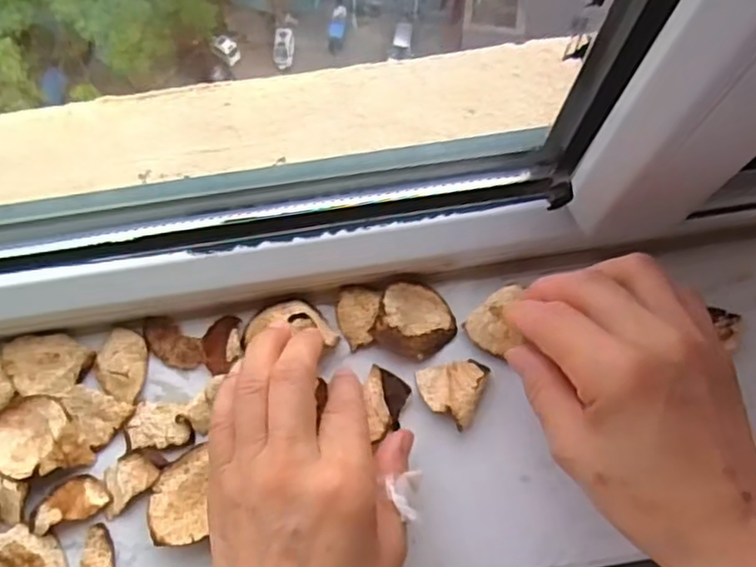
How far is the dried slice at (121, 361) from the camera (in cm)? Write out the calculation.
Edges: (122, 328), (122, 401)
Real size ≈ 3.8 cm
Apparent size = 401 - 328 = 73 px
Focal length ≈ 660 px
Distance from the camera = focal length · real size / apparent size = 660 · 3.8 / 73 = 34.4 cm
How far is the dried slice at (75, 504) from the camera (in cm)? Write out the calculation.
Edges: (30, 521), (105, 485)
Real size ≈ 4.0 cm
Apparent size = √((105 - 30)² + (521 - 485)²) = 83 px
Distance from the camera = focal length · real size / apparent size = 660 · 4.0 / 83 = 31.8 cm
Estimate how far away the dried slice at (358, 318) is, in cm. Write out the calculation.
Edges: (354, 286), (354, 352)
Real size ≈ 3.4 cm
Apparent size = 352 - 286 = 66 px
Distance from the camera = focal length · real size / apparent size = 660 · 3.4 / 66 = 34.0 cm
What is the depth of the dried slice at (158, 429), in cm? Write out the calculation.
Edges: (124, 429), (192, 429)
Real size ≈ 3.4 cm
Apparent size = 192 - 124 = 68 px
Distance from the camera = focal length · real size / apparent size = 660 · 3.4 / 68 = 33.0 cm
